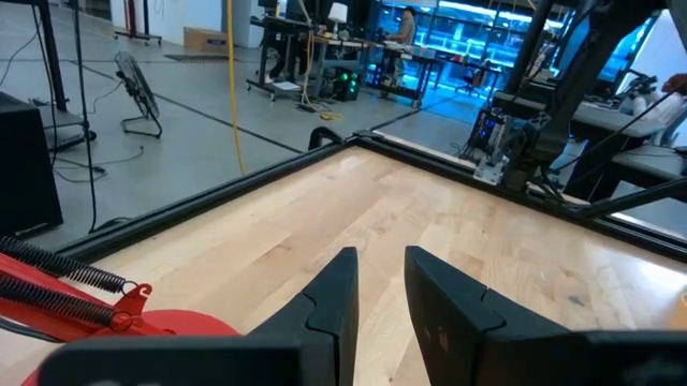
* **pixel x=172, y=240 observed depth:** 0.39 metres
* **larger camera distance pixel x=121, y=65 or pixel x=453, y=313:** pixel x=121, y=65
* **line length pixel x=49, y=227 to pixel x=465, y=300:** 2.03 metres
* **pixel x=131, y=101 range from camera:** 3.29 metres
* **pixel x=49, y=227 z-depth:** 1.57 metres
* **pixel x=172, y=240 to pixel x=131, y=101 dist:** 3.57 metres
